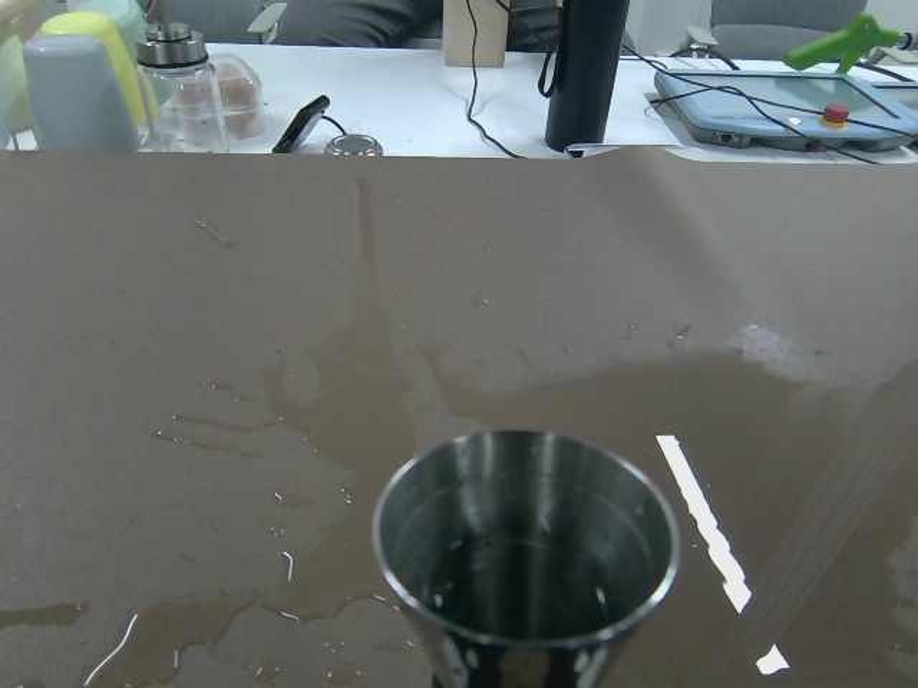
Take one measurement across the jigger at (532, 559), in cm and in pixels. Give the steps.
Actual size ≈ 7.1 cm
Endpoints: (377, 559), (677, 559)
Apparent size = 677 − 377 = 300 px
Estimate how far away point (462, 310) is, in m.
0.354
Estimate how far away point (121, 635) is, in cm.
20.8
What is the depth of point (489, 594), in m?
0.188
